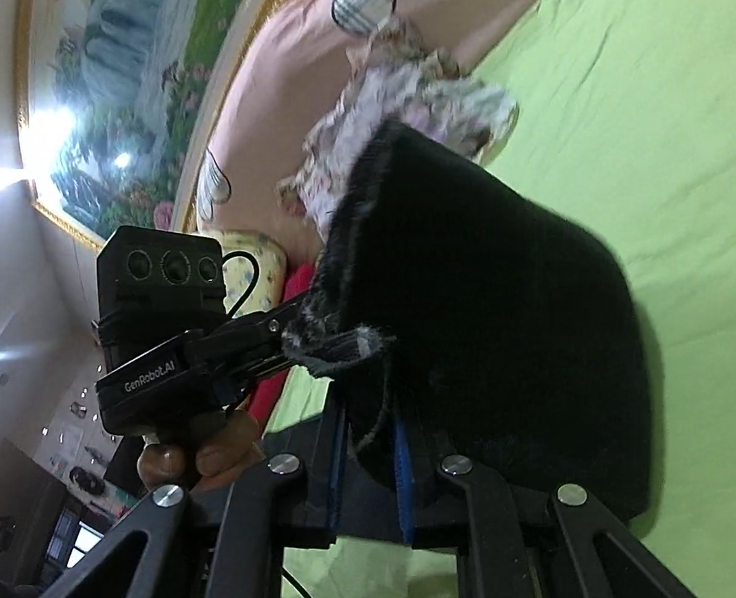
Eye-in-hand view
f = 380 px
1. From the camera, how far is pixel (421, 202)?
about 10.5 cm
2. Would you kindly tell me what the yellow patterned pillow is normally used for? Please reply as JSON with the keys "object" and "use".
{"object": "yellow patterned pillow", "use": "supporting the head while resting or sleeping"}
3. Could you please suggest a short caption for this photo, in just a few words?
Grippers handling dark fabric on a bed
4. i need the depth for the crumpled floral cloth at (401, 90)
about 48.2 cm
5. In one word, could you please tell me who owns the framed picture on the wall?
Unknown
